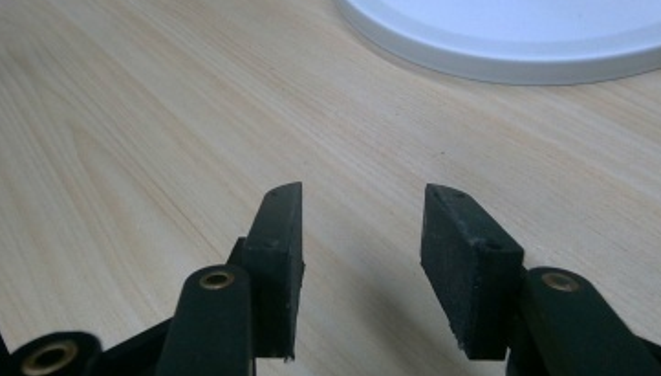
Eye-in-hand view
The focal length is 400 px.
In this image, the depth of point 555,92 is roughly 15 cm.
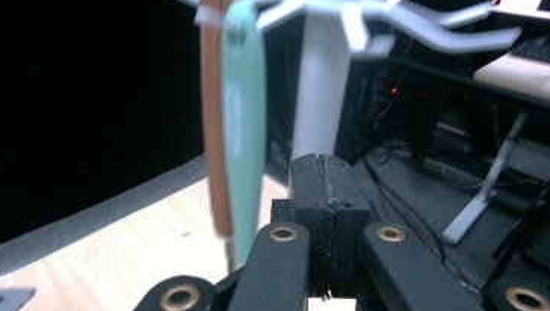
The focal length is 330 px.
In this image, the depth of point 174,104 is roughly 145 cm.
